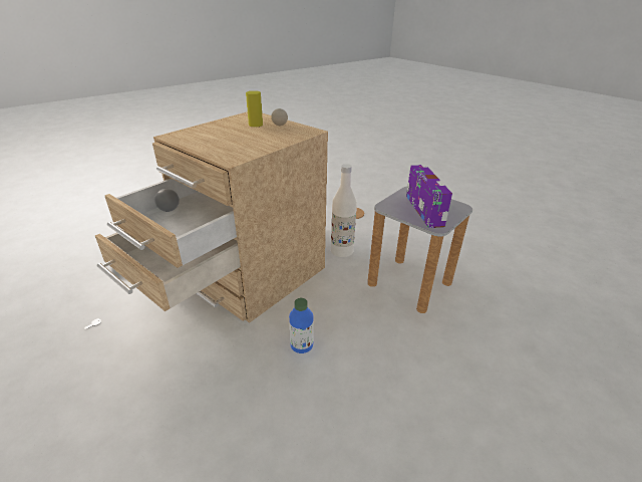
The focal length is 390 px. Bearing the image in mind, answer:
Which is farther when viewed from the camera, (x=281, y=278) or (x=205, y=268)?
(x=281, y=278)

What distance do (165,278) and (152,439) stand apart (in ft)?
1.073

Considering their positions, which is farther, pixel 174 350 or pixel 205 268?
pixel 174 350

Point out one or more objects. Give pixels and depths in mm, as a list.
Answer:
- bottle (301, 326): 884 mm
- cylinder (254, 108): 972 mm
- ball (167, 200): 928 mm

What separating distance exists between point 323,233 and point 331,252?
0.534 feet

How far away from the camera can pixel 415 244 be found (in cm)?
133.1

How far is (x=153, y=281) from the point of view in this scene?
75.9 cm

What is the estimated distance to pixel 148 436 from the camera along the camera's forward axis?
29.89 inches

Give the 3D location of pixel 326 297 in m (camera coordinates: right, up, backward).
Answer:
(0.016, -0.161, -1.100)

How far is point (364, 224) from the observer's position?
1438mm

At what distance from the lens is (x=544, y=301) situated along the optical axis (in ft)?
3.604

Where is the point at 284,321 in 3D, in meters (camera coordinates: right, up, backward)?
(-0.096, -0.213, -1.020)

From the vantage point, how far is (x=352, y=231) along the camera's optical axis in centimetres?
122.3

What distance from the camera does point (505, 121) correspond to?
2.561 metres

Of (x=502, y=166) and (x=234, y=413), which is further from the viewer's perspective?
(x=502, y=166)

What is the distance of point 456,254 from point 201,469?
0.805 metres

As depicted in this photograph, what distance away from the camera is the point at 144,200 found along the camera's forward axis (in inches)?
37.27

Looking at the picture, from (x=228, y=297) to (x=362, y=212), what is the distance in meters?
0.691
